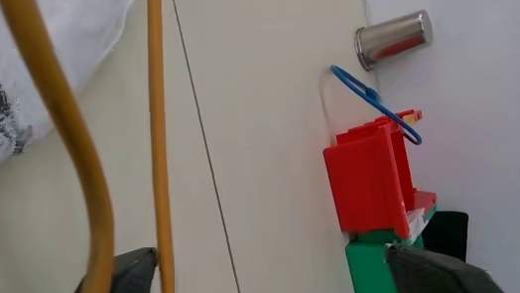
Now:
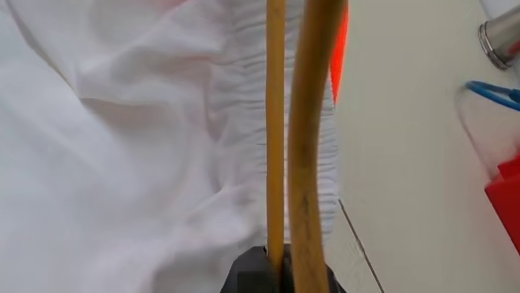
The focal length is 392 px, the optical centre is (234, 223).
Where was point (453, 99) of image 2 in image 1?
[318, 76]
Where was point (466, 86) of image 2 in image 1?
[331, 70]
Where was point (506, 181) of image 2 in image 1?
[338, 146]
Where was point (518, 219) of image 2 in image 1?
[340, 179]
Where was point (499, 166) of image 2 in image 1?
[337, 135]
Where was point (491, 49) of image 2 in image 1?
[361, 50]
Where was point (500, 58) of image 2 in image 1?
[366, 60]
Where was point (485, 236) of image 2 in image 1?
[313, 184]
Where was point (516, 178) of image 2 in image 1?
[345, 146]
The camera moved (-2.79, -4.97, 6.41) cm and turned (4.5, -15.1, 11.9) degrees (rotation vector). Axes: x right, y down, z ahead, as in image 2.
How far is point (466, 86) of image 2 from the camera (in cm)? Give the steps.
Same point in image 1: (331, 70)
Lens distortion: small
Corrected for the turn = (331, 70) rotated by (-4.5, 15.1, -11.9) degrees = (411, 63)
Parallax in x = 411 − 466 = -55 px
Pixels from centre = 411 − 234 = 177 px
Depth = (focal length × move right − pixels from centre × move ahead) ÷ parallax = (392 × (-2.79) − 177 × 6.41) ÷ (-55) = (-1093.68 − 1134.57) ÷ (-55) = -2228.25 ÷ (-55) = 40.5 cm
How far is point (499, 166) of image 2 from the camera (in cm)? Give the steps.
Same point in image 1: (337, 135)
Lens distortion: small
Corrected for the turn = (337, 135) rotated by (-4.5, 15.1, -11.9) degrees = (435, 127)
Parallax in x = 435 − 499 = -64 px
Pixels from centre = 435 − 234 = 201 px
Depth = (focal length × move right − pixels from centre × move ahead) ÷ parallax = (392 × (-2.79) − 201 × 6.41) ÷ (-64) = (-1093.68 − 1288.41) ÷ (-64) = -2382.09 ÷ (-64) = 37.2 cm
